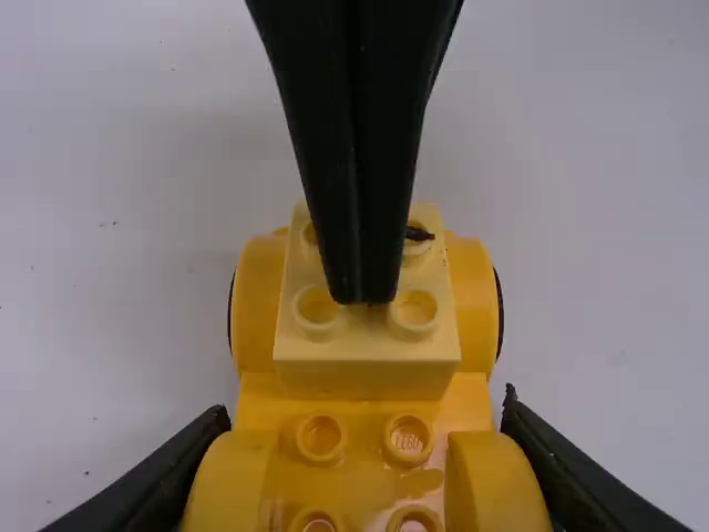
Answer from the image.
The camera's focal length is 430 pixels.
<question>What's the distance to the spot at 522,41 from the camera position?
[A] 0.218 m
[B] 0.371 m
[C] 0.128 m</question>
<answer>A</answer>
<question>From the spot at 522,41, how far is the spot at 676,212?
[A] 0.059 m
[B] 0.121 m
[C] 0.246 m
[D] 0.501 m</question>
<answer>B</answer>
<question>Please report the distance between the lens and the spot at 578,330.
[A] 0.122 m
[B] 0.191 m</question>
<answer>A</answer>
<question>From where this photo was taken, how far away is the spot at 543,54?
[A] 0.107 m
[B] 0.211 m
[C] 0.416 m</question>
<answer>B</answer>
<question>I need to know: is the spot at 676,212 nearer the camera than the spot at 464,502 is?
[A] No
[B] Yes</question>
<answer>A</answer>
<question>Does the spot at 104,381 appear closer to the camera than the spot at 65,254 in this picture?
[A] Yes
[B] No</question>
<answer>A</answer>
